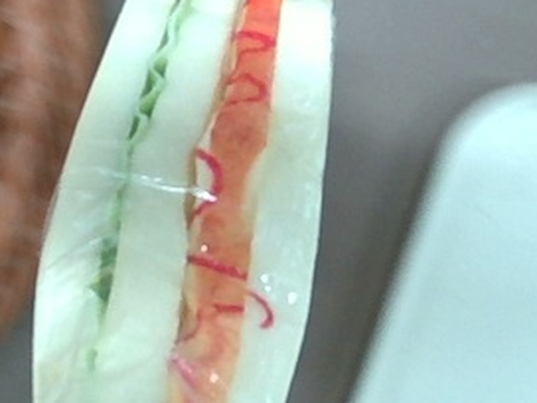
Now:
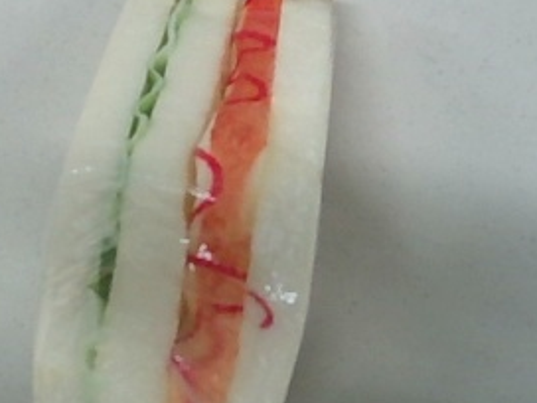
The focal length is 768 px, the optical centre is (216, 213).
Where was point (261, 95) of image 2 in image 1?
moved
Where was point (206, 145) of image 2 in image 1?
moved
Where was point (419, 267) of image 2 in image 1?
out of view
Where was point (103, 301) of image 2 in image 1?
moved
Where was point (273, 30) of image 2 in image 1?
moved
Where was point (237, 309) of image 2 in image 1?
moved
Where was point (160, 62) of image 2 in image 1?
moved
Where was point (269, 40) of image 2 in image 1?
moved
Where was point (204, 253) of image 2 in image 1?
moved
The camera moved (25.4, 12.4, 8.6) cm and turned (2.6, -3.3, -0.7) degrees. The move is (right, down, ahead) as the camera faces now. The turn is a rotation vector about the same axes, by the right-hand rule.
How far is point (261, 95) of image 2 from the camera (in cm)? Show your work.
Match in image 1: it moved, so can't triangulate
Depth ≈ 15.3 cm
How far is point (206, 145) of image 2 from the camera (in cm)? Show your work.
Match in image 1: it moved, so can't triangulate
Depth ≈ 14.3 cm
